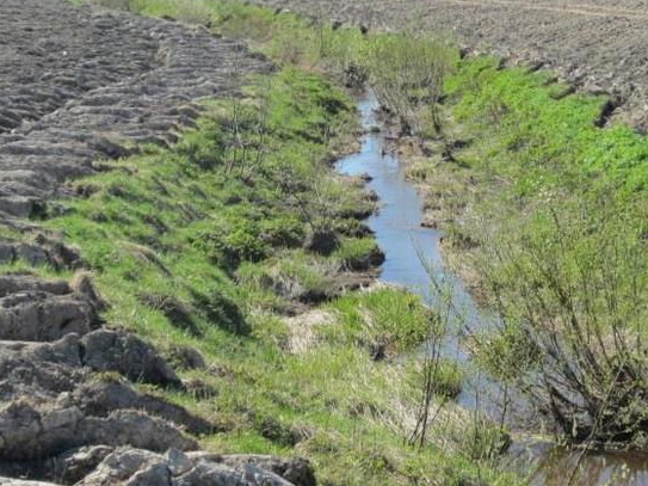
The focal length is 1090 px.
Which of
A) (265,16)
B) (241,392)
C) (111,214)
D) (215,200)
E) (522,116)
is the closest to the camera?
(241,392)

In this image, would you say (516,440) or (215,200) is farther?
(215,200)

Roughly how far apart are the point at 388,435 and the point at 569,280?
2.94 metres

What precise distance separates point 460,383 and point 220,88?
60.5 ft

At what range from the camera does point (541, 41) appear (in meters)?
39.3

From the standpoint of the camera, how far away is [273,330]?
15825 mm

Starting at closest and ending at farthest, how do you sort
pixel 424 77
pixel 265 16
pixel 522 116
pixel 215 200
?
pixel 215 200 < pixel 522 116 < pixel 424 77 < pixel 265 16

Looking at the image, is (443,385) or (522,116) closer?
(443,385)

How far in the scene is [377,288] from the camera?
1830 cm

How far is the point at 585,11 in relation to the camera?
4891 centimetres

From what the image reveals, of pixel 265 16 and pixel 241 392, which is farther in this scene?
pixel 265 16

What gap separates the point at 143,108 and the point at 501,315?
16.1 m

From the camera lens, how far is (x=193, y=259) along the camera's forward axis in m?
17.9

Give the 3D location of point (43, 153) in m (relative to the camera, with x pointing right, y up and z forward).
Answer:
(-5.19, 1.66, 20.59)

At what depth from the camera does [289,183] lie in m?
23.9

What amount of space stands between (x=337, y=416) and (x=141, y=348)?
7.89ft

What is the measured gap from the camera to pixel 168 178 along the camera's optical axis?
2126cm

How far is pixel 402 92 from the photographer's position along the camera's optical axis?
32.2 meters

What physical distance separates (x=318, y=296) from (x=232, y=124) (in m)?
9.86

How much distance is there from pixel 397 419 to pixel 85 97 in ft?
57.2

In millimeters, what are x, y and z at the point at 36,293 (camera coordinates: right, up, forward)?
(-3276, -573, 12665)

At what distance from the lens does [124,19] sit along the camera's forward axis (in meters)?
51.6

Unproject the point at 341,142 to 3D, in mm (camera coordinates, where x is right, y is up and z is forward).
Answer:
(496, 2732, 29771)
